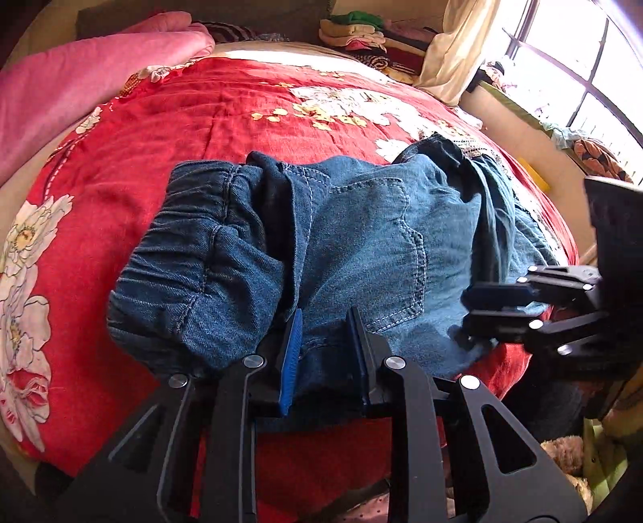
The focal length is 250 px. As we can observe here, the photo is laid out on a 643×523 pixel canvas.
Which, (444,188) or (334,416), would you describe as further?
(444,188)

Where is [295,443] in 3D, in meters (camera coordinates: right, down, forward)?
(-0.012, 0.089, 0.094)

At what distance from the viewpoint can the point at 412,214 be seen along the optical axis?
15.4 cm

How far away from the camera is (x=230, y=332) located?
8.2 centimetres

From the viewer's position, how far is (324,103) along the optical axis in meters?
0.317

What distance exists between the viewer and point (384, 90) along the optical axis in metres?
0.515

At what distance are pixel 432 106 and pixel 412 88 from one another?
0.582ft

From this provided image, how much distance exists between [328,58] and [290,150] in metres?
1.011

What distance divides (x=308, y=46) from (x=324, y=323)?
5.341 feet

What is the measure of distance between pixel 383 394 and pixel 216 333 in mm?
59

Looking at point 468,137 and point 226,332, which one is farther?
point 468,137

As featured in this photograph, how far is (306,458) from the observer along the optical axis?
0.090 metres

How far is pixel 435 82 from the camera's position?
4.307 feet

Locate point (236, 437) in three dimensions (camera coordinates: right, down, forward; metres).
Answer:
(-0.019, 0.041, 0.043)

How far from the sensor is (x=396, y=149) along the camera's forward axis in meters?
0.272

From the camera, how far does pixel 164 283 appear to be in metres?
0.077

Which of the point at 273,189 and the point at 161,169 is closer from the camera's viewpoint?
the point at 273,189
